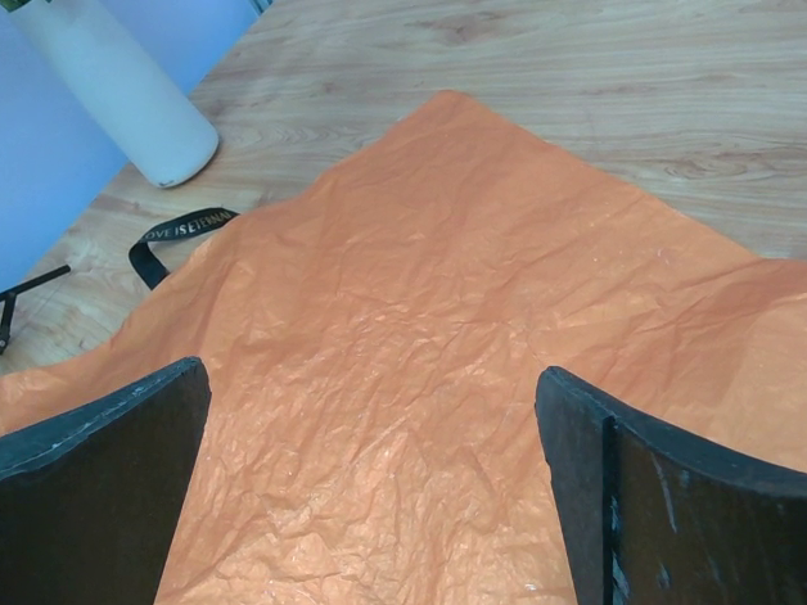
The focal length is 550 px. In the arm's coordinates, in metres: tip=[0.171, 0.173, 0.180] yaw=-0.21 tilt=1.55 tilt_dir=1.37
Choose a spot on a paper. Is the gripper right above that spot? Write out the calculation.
Paper: at (467, 263)
Where the gripper would land: (513, 534)
Offset right in the picture ≈ -0.010 m
Offset up in the picture ≈ 0.186 m
Picture right, in the arm's axes = (cos(yaw), sin(yaw)) = (cos(-0.21), sin(-0.21)) = (0.978, -0.208)
Picture up, in the arm's axes = (-sin(yaw), cos(yaw)) = (0.208, 0.978)
Move = offset right × picture right + offset up × picture up = -0.010 × (0.978, -0.208) + 0.186 × (0.208, 0.978) = (0.029, 0.184) m
Goal = tip + move = (0.171, 0.173) + (0.029, 0.184) = (0.200, 0.357) m
Distance to move = √(0.029² + 0.184²) = 0.186 m
Lined up (within 0.02 m)? 0.186 ≥ 0.02, so no
